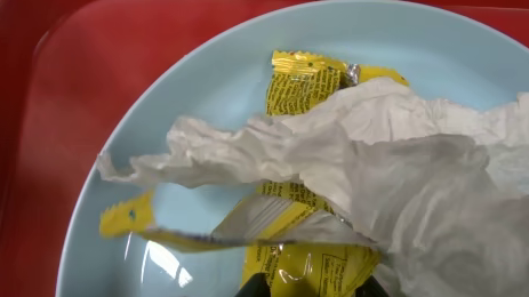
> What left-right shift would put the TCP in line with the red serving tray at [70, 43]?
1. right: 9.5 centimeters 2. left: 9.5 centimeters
2.
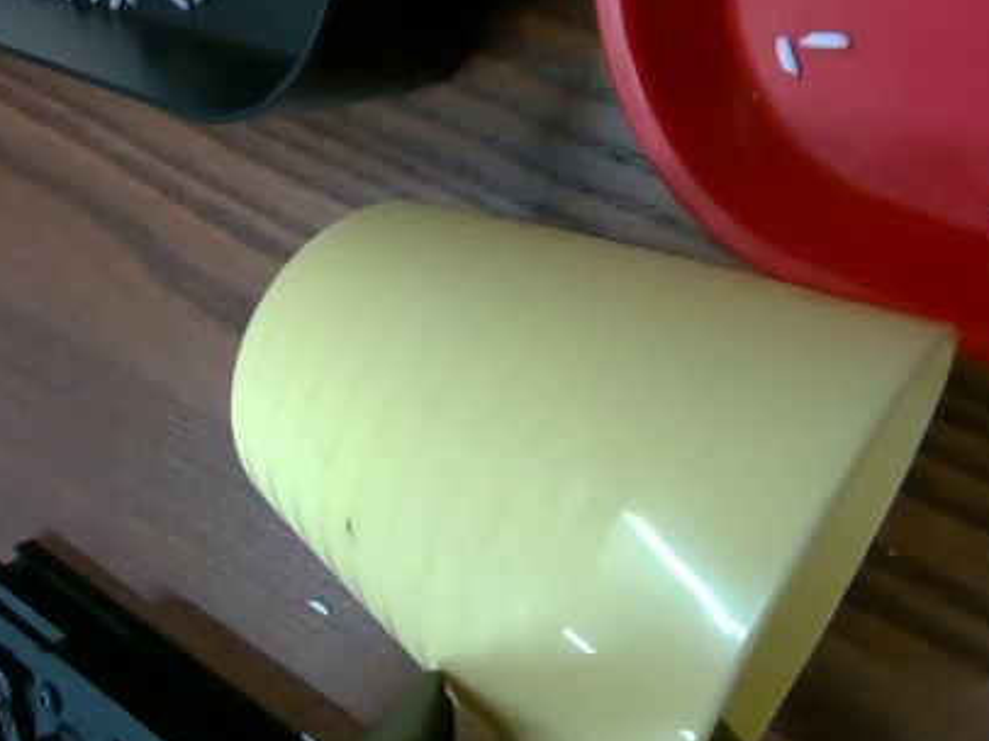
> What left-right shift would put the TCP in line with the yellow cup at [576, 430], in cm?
right: 0.3 centimeters
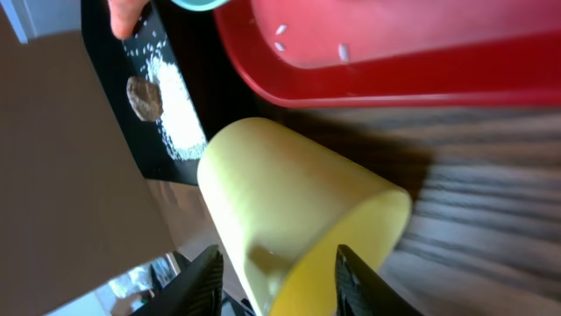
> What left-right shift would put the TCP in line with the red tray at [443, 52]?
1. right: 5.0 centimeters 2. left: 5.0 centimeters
1.
